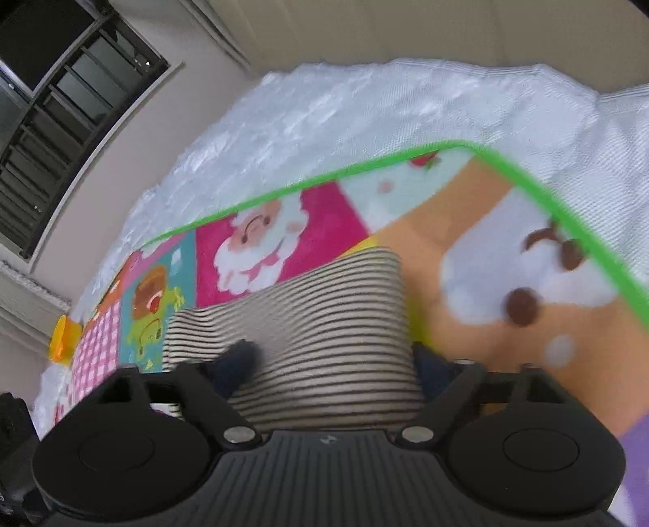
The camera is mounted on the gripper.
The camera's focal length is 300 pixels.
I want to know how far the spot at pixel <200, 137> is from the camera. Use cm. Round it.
68
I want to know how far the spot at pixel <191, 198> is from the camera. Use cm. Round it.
47
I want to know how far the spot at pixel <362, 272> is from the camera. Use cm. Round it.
13
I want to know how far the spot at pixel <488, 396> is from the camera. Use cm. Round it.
8
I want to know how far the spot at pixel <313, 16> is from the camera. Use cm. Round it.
39
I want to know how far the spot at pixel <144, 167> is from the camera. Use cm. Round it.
134
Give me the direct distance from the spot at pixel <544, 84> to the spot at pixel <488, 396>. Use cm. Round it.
30
